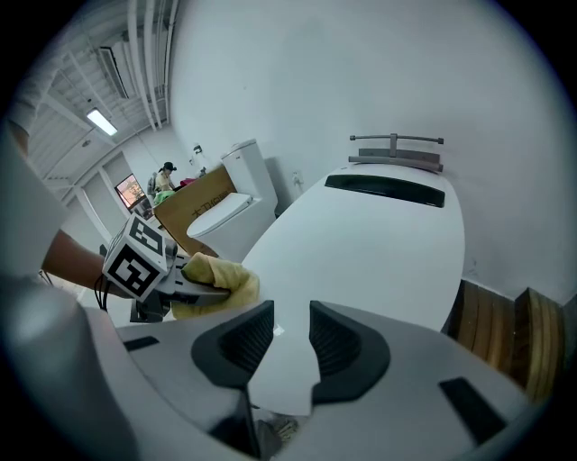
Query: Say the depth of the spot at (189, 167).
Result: 2983 millimetres
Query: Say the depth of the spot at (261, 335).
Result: 87 millimetres
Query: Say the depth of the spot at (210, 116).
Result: 1011 millimetres
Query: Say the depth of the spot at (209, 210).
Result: 933 millimetres
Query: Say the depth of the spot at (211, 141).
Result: 1335 millimetres
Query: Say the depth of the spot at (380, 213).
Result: 241 millimetres
